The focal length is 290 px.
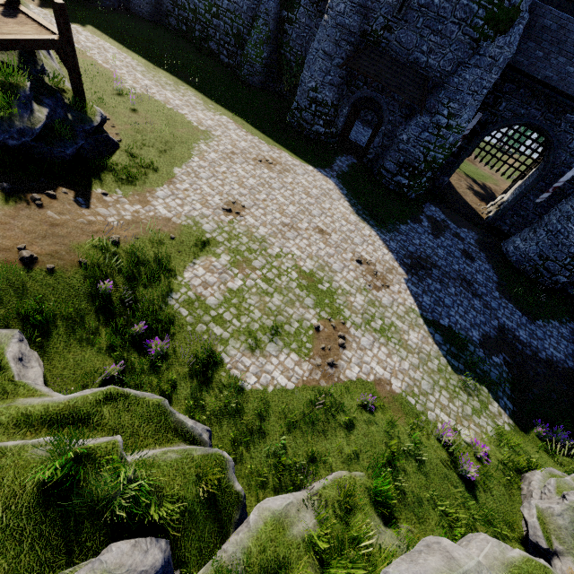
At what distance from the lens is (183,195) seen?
13.5 metres

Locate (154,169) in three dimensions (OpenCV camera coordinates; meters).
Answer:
(-6.45, -5.71, 13.99)

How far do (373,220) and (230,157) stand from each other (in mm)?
9390

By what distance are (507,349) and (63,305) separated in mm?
18660

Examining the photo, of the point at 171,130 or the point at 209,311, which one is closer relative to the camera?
the point at 209,311

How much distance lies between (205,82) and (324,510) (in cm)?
2687

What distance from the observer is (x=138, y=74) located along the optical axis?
1961cm

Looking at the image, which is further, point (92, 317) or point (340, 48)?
point (340, 48)

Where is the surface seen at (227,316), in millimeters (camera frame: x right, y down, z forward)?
(-2148, 1050, 10336)

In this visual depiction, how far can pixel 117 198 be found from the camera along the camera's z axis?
12.0 meters

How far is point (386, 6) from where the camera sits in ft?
55.3

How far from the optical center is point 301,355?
405 inches

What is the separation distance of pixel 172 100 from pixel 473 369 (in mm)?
23046

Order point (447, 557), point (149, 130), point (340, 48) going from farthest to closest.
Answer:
point (340, 48)
point (149, 130)
point (447, 557)

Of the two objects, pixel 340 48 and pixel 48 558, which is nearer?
pixel 48 558

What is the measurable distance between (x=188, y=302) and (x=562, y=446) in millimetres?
15820

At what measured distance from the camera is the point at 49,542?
444cm

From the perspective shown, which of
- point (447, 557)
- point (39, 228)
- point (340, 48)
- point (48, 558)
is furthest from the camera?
point (340, 48)

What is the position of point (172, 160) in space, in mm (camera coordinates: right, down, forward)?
(-5933, -6584, 14891)

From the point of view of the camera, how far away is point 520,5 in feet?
47.0

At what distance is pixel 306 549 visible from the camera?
19.9 feet

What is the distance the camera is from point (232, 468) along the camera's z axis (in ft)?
22.6

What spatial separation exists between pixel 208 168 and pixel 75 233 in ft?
26.1
